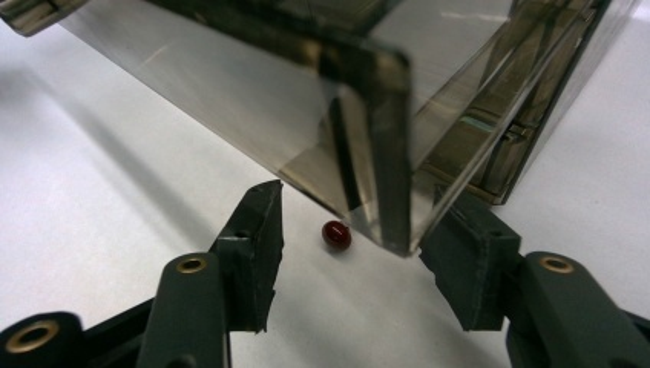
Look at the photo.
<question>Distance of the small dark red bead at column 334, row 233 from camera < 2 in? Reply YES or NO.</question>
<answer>NO</answer>
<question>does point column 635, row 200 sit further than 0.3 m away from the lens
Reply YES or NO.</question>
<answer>NO</answer>
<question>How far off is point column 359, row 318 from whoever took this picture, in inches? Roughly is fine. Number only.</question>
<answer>4</answer>
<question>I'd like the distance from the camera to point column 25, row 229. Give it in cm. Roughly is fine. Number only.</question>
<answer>15</answer>
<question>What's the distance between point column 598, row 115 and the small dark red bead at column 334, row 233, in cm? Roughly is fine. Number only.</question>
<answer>12</answer>
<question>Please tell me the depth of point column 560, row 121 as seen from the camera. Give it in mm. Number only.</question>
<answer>132</answer>
